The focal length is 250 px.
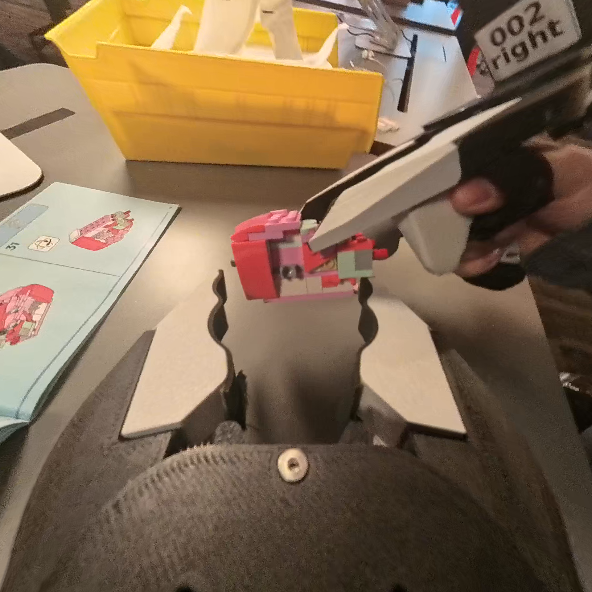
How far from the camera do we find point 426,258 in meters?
0.117

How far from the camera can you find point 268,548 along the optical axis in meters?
0.040

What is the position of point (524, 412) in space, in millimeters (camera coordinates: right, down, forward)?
(160, 81, 174)

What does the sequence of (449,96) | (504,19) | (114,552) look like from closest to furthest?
1. (114,552)
2. (504,19)
3. (449,96)

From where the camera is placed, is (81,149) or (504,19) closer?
(504,19)

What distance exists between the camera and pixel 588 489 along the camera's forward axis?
0.150m

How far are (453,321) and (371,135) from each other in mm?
225

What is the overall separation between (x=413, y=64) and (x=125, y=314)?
947mm

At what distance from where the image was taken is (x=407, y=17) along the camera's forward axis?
1113 millimetres

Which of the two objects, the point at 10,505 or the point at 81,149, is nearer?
the point at 10,505

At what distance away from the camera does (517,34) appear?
130 mm

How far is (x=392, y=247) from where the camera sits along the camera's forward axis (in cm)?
16.9

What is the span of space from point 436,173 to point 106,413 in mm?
132

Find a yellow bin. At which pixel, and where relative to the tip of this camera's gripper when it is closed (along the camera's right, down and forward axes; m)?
(224,105), offset (-0.071, -0.173, 0.093)

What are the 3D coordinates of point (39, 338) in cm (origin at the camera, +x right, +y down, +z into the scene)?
(-16.1, 2.6, 15.6)

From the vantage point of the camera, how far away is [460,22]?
4.359 feet

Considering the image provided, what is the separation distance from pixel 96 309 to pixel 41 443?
8.1 cm

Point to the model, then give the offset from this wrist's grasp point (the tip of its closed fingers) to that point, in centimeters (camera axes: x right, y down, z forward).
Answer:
(272, 256), offset (-1.1, -0.3, -3.6)

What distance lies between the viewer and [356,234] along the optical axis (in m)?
0.113
